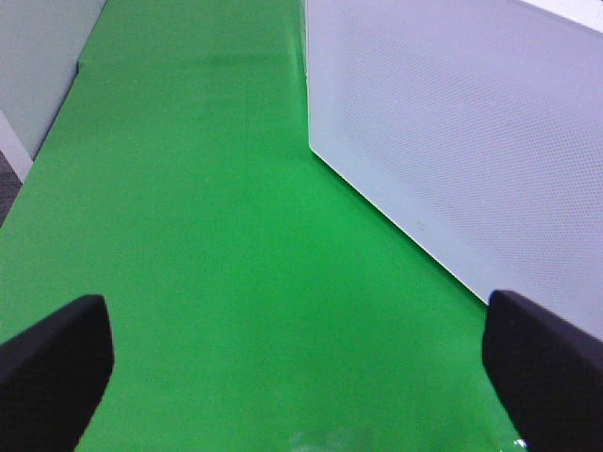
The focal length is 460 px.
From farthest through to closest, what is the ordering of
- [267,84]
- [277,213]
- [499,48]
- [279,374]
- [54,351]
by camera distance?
[267,84]
[277,213]
[279,374]
[499,48]
[54,351]

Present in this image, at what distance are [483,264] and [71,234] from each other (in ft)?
1.362

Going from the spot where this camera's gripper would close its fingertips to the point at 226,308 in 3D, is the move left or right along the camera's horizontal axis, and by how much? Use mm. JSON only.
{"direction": "left", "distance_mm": 68}

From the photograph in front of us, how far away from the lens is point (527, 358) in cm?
10.2

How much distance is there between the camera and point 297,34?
30.52 inches

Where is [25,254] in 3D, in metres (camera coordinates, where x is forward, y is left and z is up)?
(0.486, 0.284, -0.051)

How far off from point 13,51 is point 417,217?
0.527 metres

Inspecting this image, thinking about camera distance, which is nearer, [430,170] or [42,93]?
[430,170]

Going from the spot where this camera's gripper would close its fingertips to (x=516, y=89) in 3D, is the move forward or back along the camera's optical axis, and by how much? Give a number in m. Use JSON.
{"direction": "forward", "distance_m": 0.167}

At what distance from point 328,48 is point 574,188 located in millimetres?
251

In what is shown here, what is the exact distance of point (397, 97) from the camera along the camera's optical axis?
1.263 ft

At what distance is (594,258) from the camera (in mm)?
295

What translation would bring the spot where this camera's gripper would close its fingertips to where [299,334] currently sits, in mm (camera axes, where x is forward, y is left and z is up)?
(290, 0, -83)

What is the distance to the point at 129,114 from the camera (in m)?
0.646

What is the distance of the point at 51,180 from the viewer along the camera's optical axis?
56.2 cm

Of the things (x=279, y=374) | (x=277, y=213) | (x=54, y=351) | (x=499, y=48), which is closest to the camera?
(x=54, y=351)

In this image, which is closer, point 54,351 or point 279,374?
point 54,351

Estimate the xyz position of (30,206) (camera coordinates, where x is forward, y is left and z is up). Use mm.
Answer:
(533, 305, -1)

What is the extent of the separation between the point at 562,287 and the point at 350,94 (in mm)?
242

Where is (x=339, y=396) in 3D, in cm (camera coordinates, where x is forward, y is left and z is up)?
(37.3, -3.2, -15.3)

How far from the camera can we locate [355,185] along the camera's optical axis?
512 millimetres

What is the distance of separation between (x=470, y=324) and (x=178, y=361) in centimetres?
25.5

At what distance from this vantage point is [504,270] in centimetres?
37.3

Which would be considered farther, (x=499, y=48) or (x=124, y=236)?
(x=124, y=236)

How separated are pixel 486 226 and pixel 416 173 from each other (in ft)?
0.248

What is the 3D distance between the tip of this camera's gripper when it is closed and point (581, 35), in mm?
222

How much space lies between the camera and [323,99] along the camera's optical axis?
0.488 m
